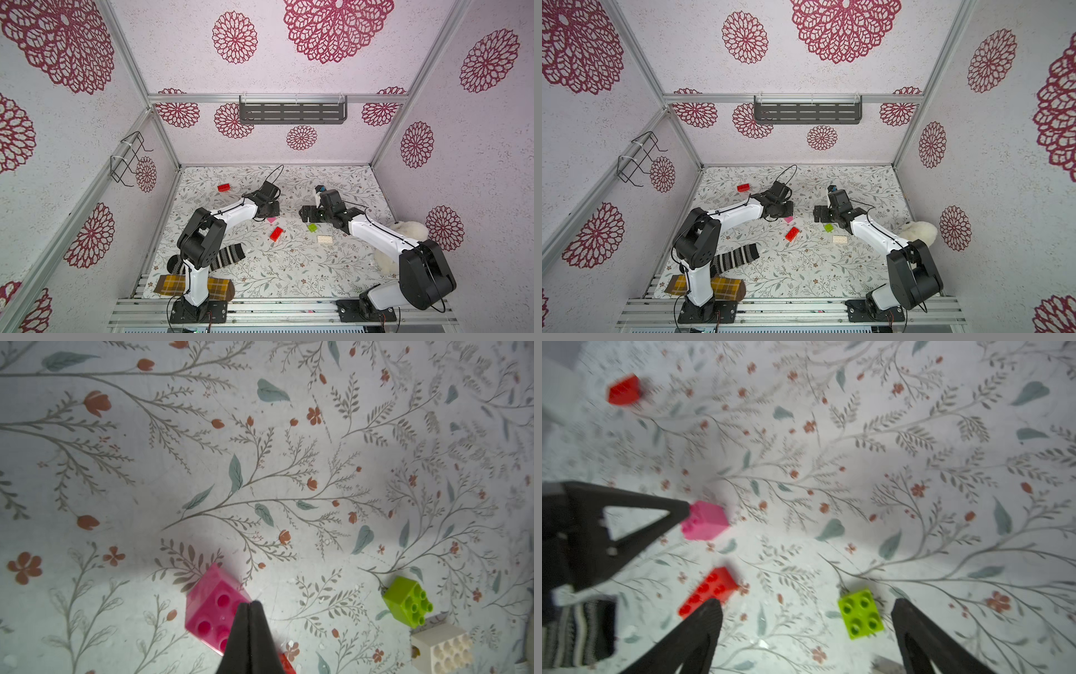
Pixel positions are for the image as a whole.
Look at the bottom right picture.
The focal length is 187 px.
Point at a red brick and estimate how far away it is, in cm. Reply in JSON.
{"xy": [708, 591], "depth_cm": 21.4}
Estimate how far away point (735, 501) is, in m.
0.247
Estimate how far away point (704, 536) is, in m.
0.229
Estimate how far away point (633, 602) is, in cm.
26.3
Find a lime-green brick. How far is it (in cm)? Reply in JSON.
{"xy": [859, 613], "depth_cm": 16.5}
